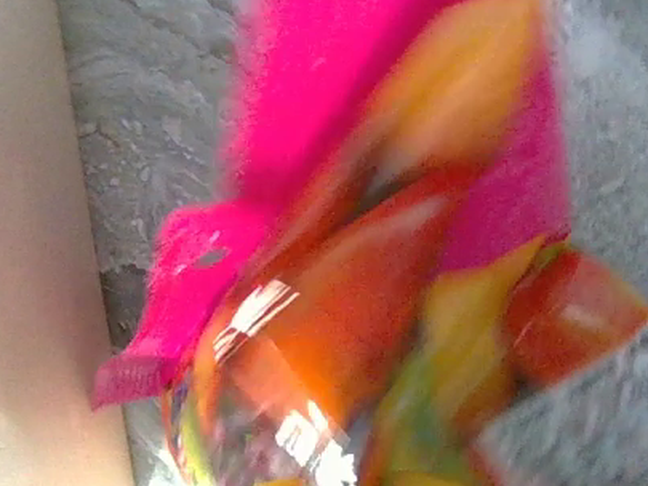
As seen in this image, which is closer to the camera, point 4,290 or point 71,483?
point 4,290

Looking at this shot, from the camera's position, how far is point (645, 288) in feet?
0.519

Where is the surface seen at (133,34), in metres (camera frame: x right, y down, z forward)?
(-0.067, -0.074, 0.225)

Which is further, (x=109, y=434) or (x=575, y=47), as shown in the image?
(x=109, y=434)

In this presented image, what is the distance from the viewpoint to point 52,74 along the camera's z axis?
9.13 inches

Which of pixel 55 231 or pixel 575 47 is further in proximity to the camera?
pixel 55 231

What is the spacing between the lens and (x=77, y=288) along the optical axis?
0.231m

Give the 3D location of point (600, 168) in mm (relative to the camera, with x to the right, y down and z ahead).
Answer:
(72, -19, 160)

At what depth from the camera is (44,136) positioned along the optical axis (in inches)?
8.73

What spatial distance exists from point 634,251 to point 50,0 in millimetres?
218

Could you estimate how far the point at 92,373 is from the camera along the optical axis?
0.768 ft

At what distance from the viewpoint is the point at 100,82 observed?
0.772 ft

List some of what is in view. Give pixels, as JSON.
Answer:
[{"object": "multicoloured packet", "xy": [389, 205]}]

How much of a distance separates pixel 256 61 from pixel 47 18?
0.090 m

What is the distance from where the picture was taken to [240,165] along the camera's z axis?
0.202 metres

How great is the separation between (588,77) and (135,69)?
0.499 feet

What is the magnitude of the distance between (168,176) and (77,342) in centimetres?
6.9

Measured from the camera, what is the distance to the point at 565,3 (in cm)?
15.9
